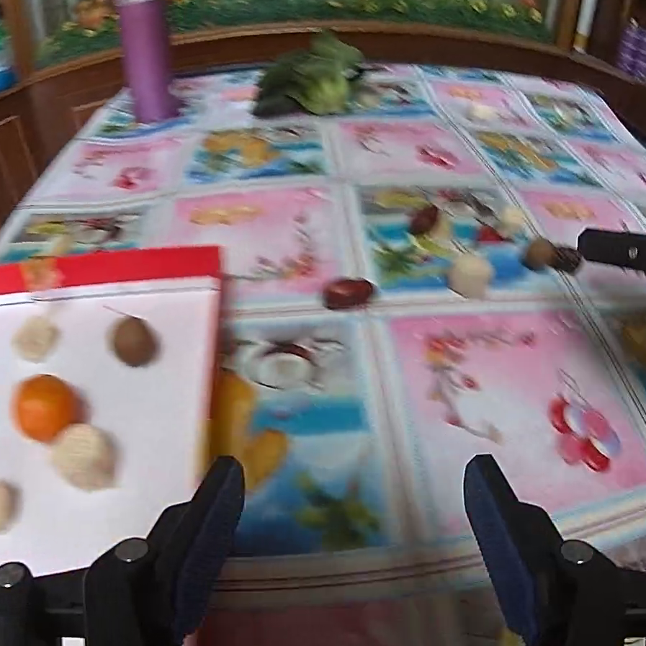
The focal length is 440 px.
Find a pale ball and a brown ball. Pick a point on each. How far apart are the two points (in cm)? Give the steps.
Pale ball: pixel (471, 273), depth ≈ 25.6 cm
Brown ball: pixel (540, 254), depth ≈ 27.8 cm
Offset in the image plane ≈ 6.0 cm
Depth offset = 27.8 − 25.6 = 2.2 cm
Distance = √(offset in the image plane² + depth offset²) = √(6.0² + 2.2²) = 6.4 cm
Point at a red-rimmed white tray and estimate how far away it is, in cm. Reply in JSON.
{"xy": [127, 266], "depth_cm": 23.1}
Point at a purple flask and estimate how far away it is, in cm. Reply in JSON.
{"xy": [145, 36], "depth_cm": 37.4}
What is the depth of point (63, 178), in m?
0.347
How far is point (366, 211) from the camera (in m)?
0.321
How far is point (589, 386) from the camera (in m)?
0.224
